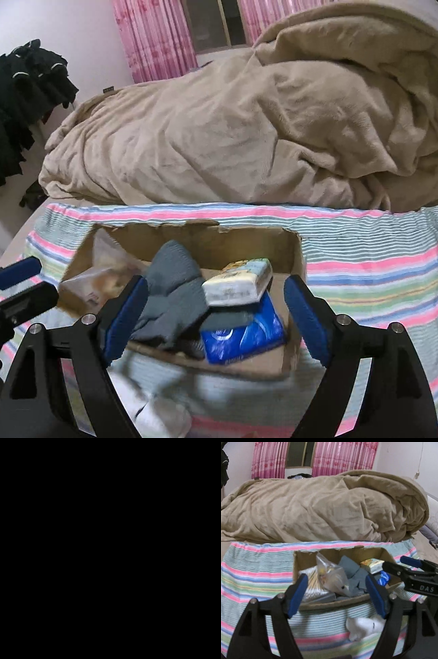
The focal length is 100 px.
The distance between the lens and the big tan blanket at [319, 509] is 33.2cm.
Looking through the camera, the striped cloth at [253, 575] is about 22.7cm away.
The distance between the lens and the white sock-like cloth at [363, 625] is 14.5cm.
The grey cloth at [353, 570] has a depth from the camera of 23.6cm.
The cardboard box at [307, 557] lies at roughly 24.3cm from the camera.
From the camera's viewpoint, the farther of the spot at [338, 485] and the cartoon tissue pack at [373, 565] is the spot at [338, 485].
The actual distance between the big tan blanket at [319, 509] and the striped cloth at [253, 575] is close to 30.1cm.
